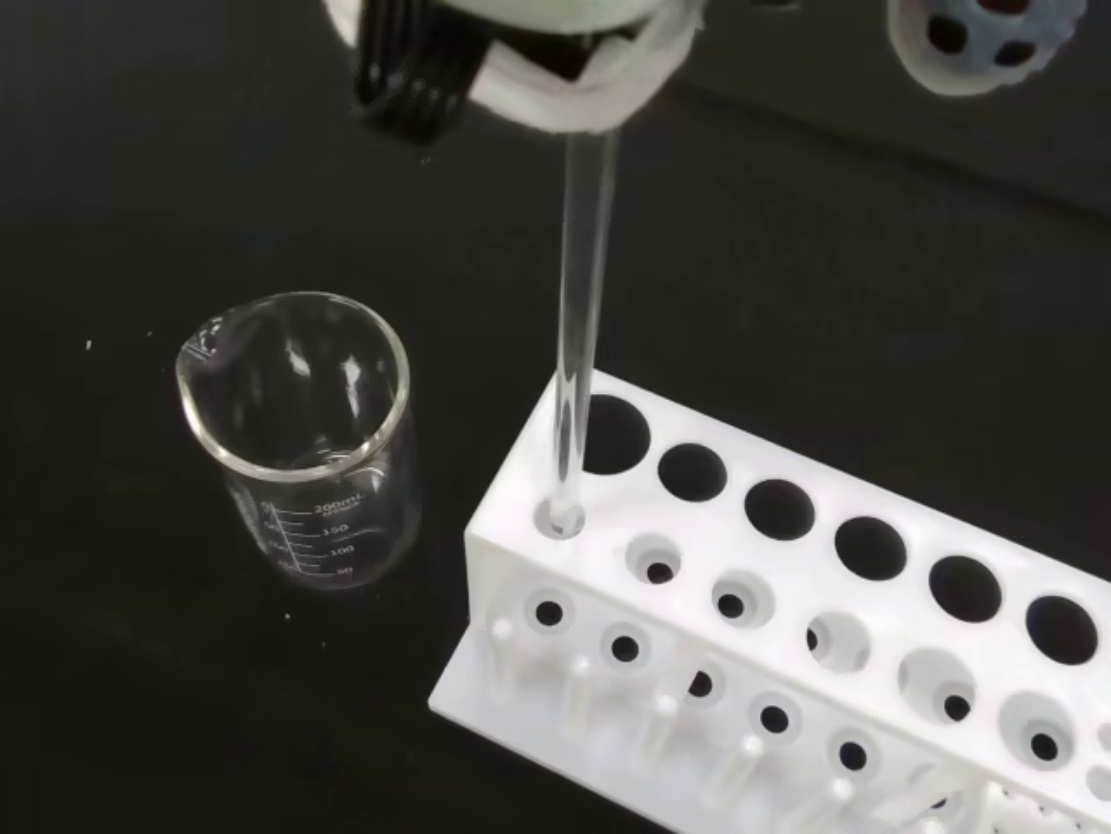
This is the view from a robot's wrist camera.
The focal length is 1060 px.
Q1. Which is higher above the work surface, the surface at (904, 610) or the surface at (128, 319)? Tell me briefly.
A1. Of the surface at (904, 610) and the surface at (128, 319), the surface at (904, 610) is higher.

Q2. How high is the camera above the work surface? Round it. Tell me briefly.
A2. The lens's height over the work surface is 37cm.

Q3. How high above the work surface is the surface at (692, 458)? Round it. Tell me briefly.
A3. Measured up from the work surface, the surface at (692, 458) is at 8cm.

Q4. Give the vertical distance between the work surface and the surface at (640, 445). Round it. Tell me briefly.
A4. Measured up from the work surface, the surface at (640, 445) is at 8cm.

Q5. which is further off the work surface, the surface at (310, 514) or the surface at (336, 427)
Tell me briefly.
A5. Of the surface at (310, 514) and the surface at (336, 427), the surface at (310, 514) is higher.

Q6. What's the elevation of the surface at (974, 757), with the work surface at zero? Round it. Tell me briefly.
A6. The surface at (974, 757) is 9cm above the work surface.

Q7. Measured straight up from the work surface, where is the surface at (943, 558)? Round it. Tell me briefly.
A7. The surface at (943, 558) is 9cm above the work surface.

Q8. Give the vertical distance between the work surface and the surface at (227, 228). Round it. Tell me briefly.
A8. Relative to the work surface, the height of the surface at (227, 228) is 0cm.

